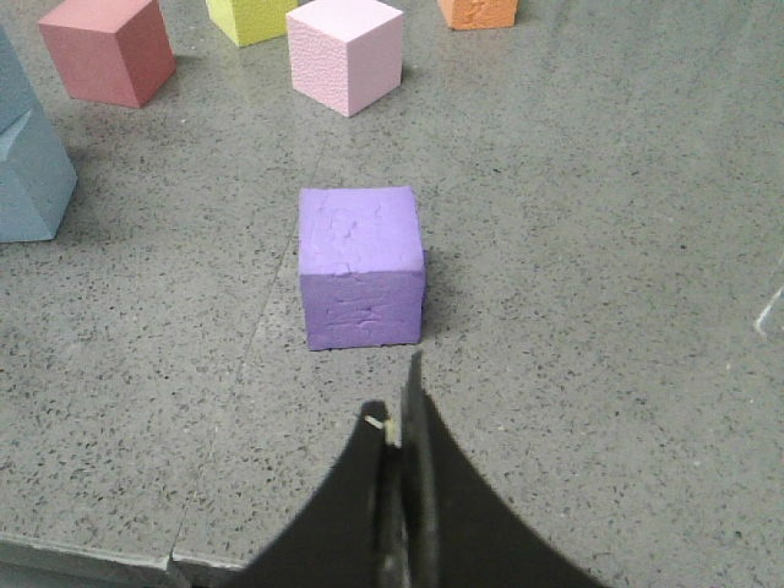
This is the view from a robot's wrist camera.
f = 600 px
Q1. If you nudge a selection box from the blue block at 37,170 to the purple cube at 360,244 on this image using arrow keys, do you press left or right?
A1. right

Q2. With x increasing rightward in the image, would sorting the list [the blue block at 37,170, the purple cube at 360,244] by descending x leave it unchanged?
A2. no

